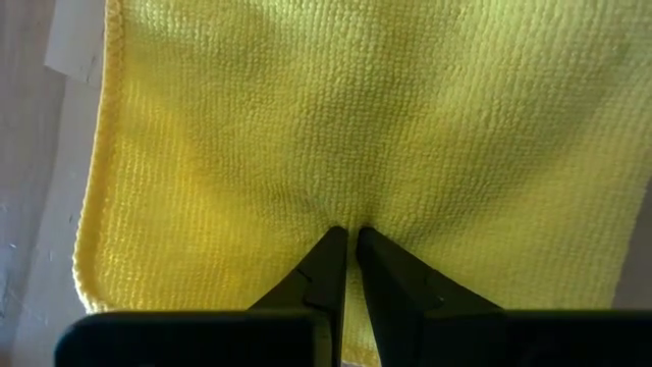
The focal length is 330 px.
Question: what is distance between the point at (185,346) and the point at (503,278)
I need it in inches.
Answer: 3.7 in

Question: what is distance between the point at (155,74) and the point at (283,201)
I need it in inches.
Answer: 2.2 in

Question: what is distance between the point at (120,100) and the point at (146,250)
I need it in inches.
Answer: 2.0 in

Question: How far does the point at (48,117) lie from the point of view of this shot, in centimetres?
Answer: 11.3 cm

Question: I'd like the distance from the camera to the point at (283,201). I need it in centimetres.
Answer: 10.3 cm

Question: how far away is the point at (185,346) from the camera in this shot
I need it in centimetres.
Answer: 3.5 cm

